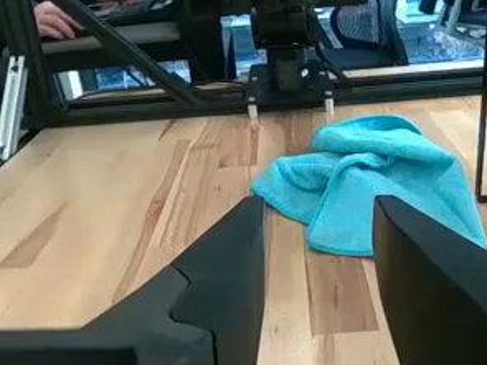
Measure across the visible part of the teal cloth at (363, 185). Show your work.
Physical size ≈ 19.2 cm
Endpoints: (256, 194), (466, 178)
Size in pixels = √((466 − 256)² + (194 − 178)²) = 211 px
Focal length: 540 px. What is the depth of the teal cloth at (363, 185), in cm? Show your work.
Distance from the camera = focal length × physical size / size in pixels = 540 × 19.2 / 211 = 49.1 cm
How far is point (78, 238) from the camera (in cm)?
48.3
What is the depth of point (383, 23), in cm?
289.9
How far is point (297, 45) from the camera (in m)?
0.74
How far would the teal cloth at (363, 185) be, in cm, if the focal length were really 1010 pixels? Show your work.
Distance from the camera = focal length × physical size / size in pixels = 1010 × 19.2 / 211 = 91.9 cm
